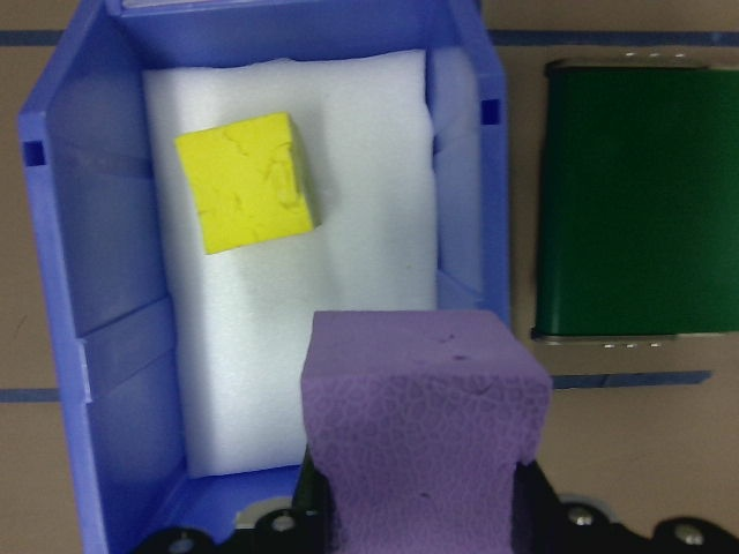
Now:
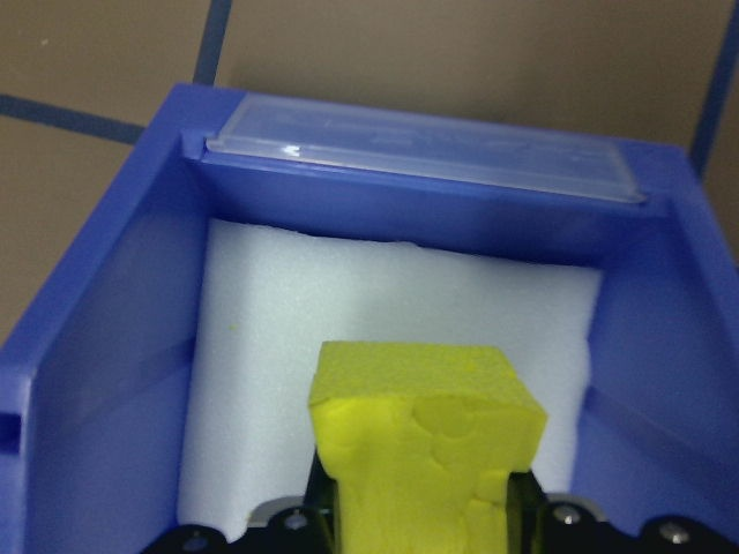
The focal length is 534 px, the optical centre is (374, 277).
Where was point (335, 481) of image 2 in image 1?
on the gripper
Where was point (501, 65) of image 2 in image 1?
out of view
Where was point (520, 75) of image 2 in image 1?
out of view
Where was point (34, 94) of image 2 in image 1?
out of view
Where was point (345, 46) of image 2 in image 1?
out of view
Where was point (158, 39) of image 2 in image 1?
out of view
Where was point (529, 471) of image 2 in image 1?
on the gripper
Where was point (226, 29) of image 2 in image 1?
out of view
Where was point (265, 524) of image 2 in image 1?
on the gripper
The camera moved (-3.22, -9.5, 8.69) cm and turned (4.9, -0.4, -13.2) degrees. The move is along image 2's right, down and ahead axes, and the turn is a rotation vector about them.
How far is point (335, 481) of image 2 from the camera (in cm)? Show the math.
Same point in image 1: it moves with the camera, so can't triangulate
Depth by eye: about 12.8 cm
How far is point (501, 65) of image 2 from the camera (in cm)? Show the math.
Same point in image 1: out of view, so can't triangulate
Depth by eye: about 25.8 cm
